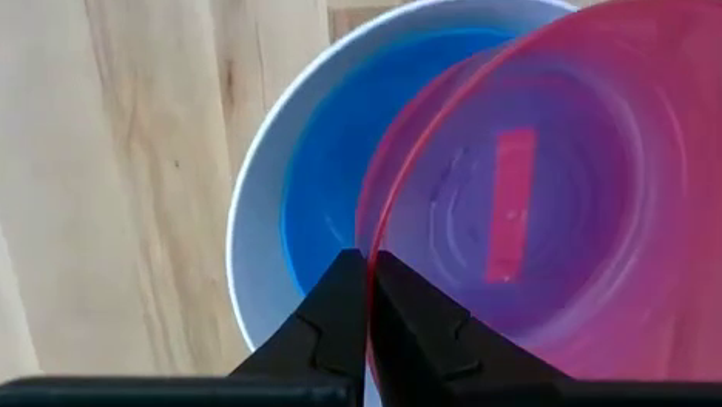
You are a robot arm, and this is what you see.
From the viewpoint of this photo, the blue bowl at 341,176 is 6.3 in away.
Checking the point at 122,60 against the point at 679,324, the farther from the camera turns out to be the point at 122,60.
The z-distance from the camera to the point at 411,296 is 3.2 in.
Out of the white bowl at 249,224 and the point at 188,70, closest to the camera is the white bowl at 249,224.
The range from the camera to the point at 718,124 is 5.4 in.
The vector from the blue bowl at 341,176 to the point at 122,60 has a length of 3.7 in.
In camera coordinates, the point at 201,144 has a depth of 7.6 in.
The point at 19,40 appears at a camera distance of 6.6 in.
